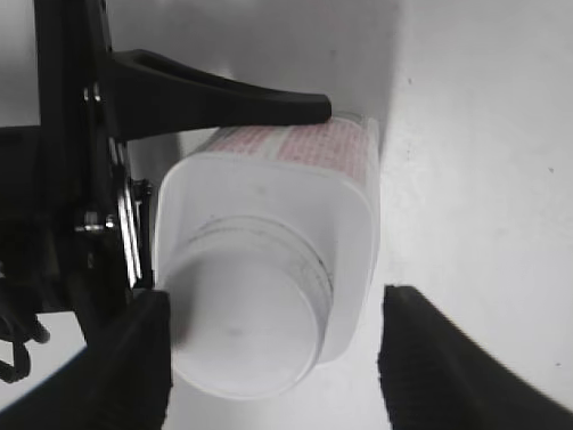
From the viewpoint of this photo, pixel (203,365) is 115 millimeters away.
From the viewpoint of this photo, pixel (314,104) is 167 millimeters away.
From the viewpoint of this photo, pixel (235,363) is 114 millimeters away.
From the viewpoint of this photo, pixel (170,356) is 119 millimeters away.
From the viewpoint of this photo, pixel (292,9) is 196 millimeters away.
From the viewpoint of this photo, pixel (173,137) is 227 millimeters away.
